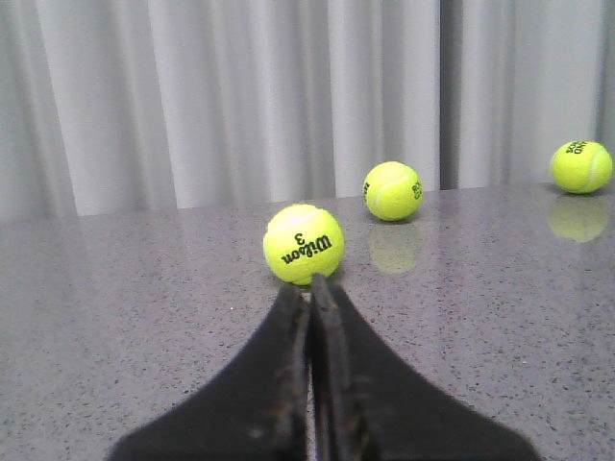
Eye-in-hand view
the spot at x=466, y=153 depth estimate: 667 millimetres
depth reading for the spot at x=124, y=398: 278 millimetres
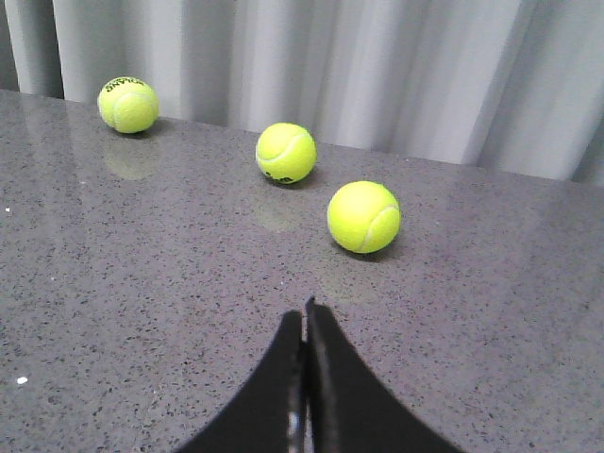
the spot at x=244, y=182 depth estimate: 520 millimetres
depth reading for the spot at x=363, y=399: 74 millimetres
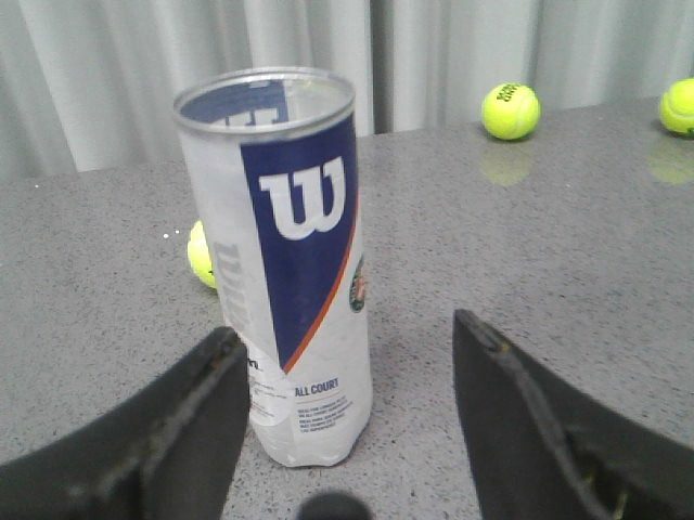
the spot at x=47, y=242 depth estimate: 526 millimetres
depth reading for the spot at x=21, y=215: 574 millimetres
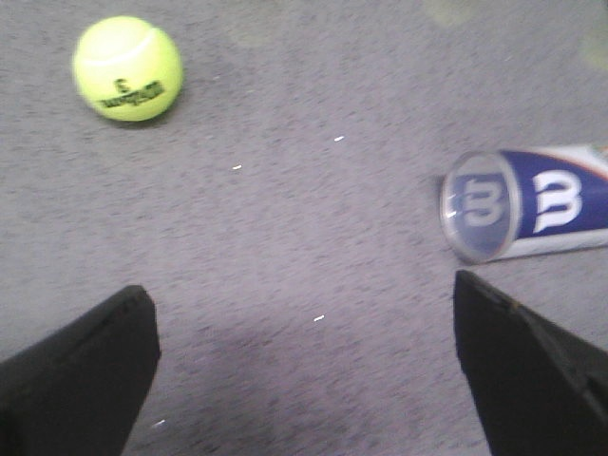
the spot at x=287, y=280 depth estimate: 305 millimetres
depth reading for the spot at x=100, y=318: 87 millimetres
